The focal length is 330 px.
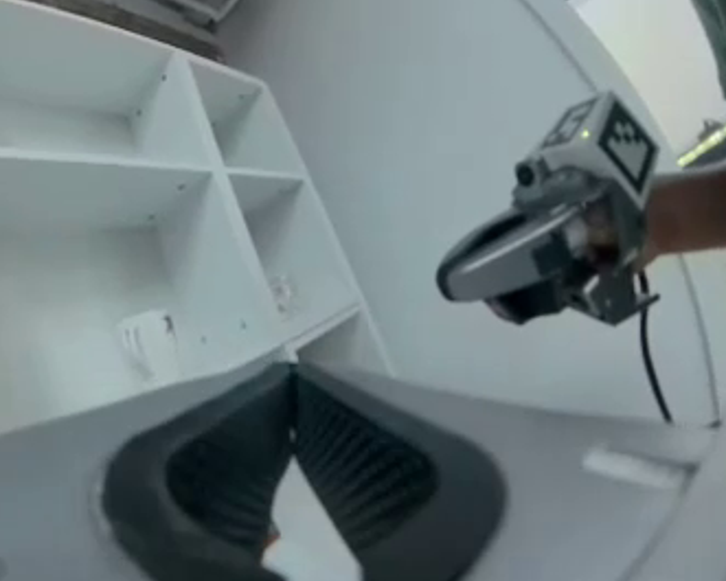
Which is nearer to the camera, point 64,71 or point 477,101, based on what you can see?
point 64,71

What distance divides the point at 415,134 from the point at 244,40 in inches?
34.33

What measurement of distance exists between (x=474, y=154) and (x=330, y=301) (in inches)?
23.54

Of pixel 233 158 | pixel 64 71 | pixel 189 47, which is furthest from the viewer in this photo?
pixel 189 47

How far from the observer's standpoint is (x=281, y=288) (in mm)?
843

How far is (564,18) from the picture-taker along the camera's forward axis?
2.363ft

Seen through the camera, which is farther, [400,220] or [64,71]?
[400,220]

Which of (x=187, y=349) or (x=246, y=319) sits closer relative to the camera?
(x=246, y=319)

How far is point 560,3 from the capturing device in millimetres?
706

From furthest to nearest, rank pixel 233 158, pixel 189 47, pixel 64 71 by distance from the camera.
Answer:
pixel 189 47
pixel 233 158
pixel 64 71

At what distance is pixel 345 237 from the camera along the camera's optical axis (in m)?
1.157

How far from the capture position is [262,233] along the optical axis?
0.859 m

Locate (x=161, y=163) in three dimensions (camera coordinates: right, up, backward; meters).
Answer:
(-0.328, 0.201, -0.448)

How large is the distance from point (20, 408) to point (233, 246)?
1.466ft

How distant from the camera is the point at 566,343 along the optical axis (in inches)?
38.35

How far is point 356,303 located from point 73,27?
0.856 meters

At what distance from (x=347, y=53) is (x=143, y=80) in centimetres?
72.0

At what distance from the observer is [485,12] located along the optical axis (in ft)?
2.570

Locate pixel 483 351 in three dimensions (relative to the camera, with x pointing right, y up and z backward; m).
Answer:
(0.376, -0.197, -1.080)

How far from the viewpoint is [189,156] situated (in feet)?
1.719

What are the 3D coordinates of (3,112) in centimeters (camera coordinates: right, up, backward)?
(-69.7, 31.3, -34.2)

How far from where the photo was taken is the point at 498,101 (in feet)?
2.830

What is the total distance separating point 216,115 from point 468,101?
2.510ft
